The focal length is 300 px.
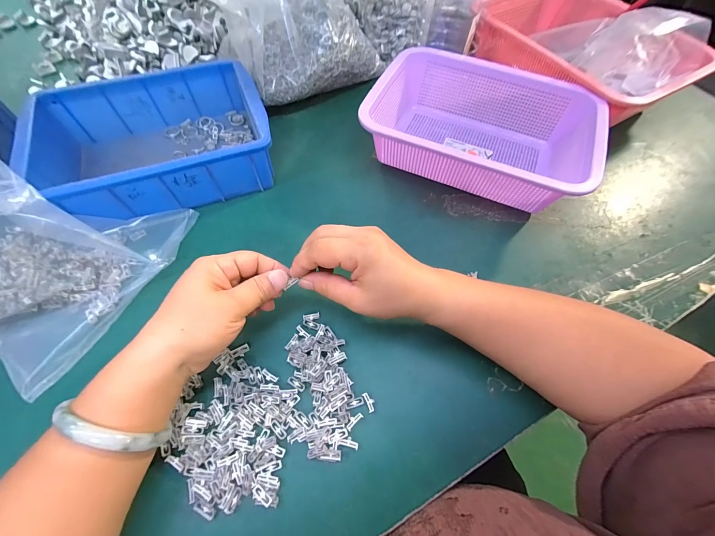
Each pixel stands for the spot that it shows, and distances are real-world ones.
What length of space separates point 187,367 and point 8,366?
18.7cm

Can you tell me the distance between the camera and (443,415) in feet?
0.86

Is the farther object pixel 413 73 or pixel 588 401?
pixel 413 73

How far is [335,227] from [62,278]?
0.27 meters

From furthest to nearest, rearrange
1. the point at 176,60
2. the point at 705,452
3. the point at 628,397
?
1. the point at 176,60
2. the point at 628,397
3. the point at 705,452

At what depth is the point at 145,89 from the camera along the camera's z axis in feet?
1.24

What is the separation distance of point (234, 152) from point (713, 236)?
1.825ft

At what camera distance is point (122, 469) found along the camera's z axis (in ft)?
0.64

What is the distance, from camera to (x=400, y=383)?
0.894ft

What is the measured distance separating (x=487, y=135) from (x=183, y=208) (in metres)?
0.42

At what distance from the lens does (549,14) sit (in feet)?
1.70

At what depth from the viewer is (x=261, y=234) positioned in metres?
0.35

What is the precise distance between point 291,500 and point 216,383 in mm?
110

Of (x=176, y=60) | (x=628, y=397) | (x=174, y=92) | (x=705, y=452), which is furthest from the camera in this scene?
(x=176, y=60)

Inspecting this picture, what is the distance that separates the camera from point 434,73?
0.43m

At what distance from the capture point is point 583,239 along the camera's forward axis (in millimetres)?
352

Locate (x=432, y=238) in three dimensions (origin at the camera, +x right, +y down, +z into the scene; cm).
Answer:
(8.9, -3.4, 35.4)

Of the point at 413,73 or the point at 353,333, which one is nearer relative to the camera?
the point at 353,333

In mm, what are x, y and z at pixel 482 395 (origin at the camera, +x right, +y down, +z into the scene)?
(112, 114, 270)

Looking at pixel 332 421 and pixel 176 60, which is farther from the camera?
pixel 176 60

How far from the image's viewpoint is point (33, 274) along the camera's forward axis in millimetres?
283

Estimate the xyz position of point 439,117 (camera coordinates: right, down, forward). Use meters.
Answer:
(0.123, -0.226, 0.449)

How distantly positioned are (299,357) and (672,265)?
412mm
